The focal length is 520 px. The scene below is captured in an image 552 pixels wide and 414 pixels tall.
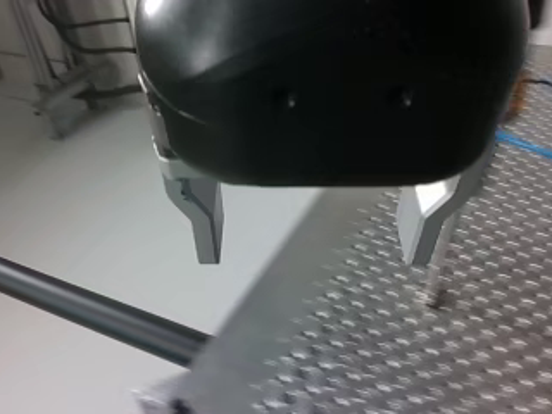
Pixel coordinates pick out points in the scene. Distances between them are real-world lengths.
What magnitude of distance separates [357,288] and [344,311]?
0.082 ft

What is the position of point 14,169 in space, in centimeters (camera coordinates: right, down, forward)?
(-94.2, -13.3, 189.7)

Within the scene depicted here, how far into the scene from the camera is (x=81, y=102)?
6.915ft

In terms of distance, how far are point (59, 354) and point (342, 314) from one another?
42.56 inches

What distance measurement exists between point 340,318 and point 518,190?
0.735 ft

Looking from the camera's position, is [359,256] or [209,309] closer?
[359,256]

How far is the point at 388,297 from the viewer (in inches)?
15.52

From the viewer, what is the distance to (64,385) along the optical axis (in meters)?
1.187

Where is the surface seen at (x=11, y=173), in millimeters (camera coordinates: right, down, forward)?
(-946, -120, 1880)

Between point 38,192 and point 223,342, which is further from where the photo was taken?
point 38,192

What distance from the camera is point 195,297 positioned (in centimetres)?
135.5

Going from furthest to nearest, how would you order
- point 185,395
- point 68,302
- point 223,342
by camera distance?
point 68,302, point 223,342, point 185,395

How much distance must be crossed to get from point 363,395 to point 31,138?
2032mm

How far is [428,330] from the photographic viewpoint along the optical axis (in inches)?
14.52

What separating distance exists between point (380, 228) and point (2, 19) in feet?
7.522

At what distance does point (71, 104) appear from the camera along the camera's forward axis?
2069mm

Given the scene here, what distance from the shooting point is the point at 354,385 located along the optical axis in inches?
13.23

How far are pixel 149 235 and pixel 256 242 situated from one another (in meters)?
0.325

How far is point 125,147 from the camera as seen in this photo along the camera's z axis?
6.386ft

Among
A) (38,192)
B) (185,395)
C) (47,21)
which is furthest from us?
(47,21)

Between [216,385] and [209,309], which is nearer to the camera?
[216,385]

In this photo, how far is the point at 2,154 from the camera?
1.983 metres

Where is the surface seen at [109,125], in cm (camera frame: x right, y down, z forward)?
(-66.0, -32.4, 208.9)
